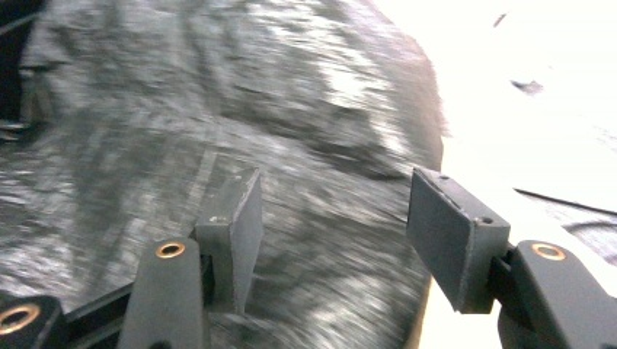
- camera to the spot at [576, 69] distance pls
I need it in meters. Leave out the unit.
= 1.43
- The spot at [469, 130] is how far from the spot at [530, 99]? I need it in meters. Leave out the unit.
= 0.35
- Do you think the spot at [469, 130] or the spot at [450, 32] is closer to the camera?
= spot at [469, 130]
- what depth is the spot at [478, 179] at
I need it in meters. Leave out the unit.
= 0.44
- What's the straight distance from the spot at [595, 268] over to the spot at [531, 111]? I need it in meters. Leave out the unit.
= 1.14
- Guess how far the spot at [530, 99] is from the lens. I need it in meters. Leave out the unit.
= 1.33
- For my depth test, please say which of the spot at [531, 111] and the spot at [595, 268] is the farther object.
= spot at [531, 111]
